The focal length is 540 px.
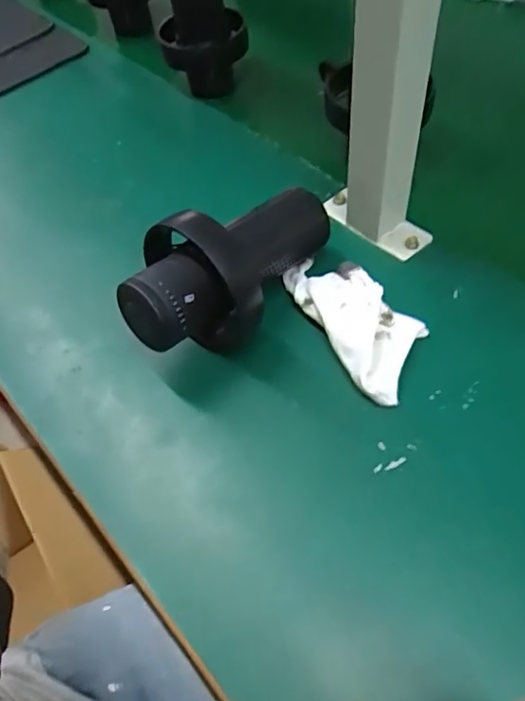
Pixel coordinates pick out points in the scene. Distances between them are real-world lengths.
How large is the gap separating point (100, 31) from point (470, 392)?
0.716 meters

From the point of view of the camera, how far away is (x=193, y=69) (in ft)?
2.006

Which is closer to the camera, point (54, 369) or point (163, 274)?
point (163, 274)

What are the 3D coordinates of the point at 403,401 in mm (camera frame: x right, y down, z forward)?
(99, 36, 380)

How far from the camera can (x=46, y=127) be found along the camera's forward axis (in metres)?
0.625

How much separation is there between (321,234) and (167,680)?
35.2 cm

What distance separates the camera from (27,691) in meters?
0.367

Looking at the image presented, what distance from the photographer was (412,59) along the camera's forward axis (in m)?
0.348

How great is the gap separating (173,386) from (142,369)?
3.1 cm

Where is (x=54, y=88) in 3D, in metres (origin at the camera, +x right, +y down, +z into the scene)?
(-0.253, -0.318, 0.660)

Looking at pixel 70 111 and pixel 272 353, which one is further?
pixel 70 111

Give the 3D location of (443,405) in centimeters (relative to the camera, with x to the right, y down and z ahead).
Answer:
(12.6, 3.8, 37.8)

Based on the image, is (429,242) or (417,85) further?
(429,242)

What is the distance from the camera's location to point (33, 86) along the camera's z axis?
0.661 meters

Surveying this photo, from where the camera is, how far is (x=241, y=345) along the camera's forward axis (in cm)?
42.4

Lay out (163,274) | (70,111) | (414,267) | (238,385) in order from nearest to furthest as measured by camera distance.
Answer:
(163,274) < (238,385) < (414,267) < (70,111)

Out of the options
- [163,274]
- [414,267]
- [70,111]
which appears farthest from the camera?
[70,111]

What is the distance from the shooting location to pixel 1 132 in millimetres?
621

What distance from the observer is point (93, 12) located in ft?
2.380

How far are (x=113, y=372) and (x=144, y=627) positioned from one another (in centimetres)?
19.7

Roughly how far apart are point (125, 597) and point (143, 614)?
0.091 ft

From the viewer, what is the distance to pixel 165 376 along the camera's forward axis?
422mm

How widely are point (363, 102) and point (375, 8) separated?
0.063 m
